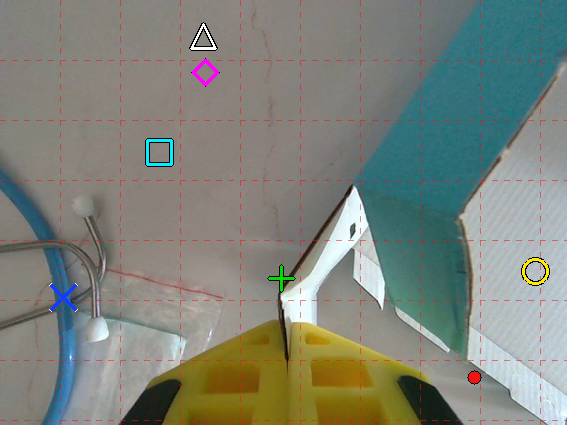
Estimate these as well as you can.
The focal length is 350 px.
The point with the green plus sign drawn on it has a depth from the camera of 21 centimetres.
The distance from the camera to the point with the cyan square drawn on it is 21 centimetres.
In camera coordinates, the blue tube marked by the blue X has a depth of 20 centimetres.
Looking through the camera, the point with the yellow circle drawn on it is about 20 centimetres away.
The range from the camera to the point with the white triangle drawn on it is 21 centimetres.
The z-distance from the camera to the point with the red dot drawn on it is 20 centimetres.
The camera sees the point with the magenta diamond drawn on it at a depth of 21 centimetres.
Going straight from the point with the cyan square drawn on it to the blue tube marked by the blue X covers 10 centimetres.
